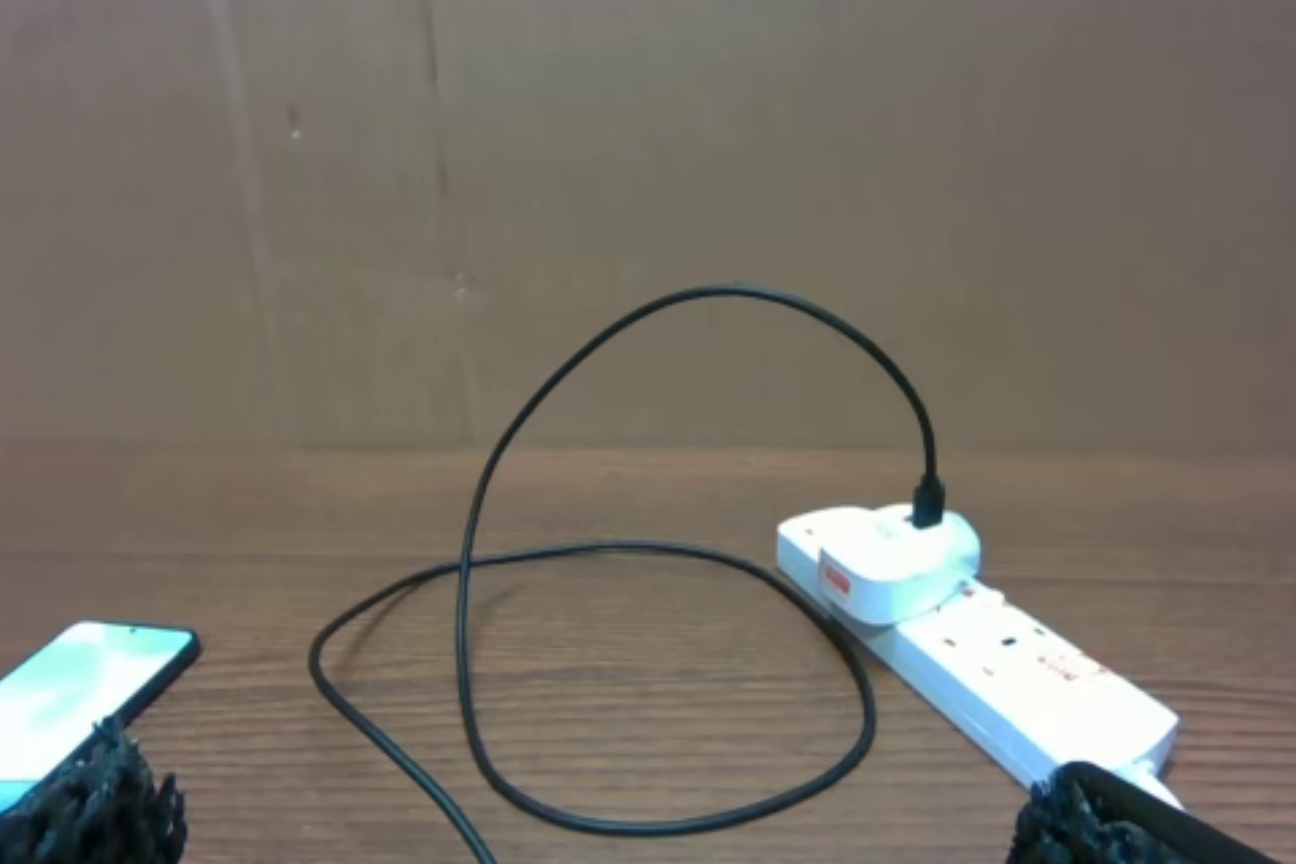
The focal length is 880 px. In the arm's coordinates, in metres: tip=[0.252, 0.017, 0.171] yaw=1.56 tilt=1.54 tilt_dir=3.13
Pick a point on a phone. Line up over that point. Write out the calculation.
Phone: at (106, 665)
Where the gripper would land: below the image
Offset right in the image ~ -0.247 m
Offset up in the image ~ 0.255 m
Image right, in the arm's axes = (cos(yaw), sin(yaw)) = (cos(1.56), sin(1.56)) = (0.011, 1.000)
Image up, in the arm's axes = (-sin(yaw), cos(yaw)) = (-1.000, 0.011)
Move = offset right * image right + offset up * image up = -0.247 * (0.011, 1.000) + 0.255 * (-1.000, 0.011) = (-0.258, -0.244) m
Target = tip + move = (0.252, 0.017) + (-0.258, -0.244) = (-0.006, -0.227) m
Distance to move = sqrt((-0.258)**2 + (-0.244)**2) = 0.355 m
Already lined up (within 0.02 m)? 0.355 >= 0.02, so no
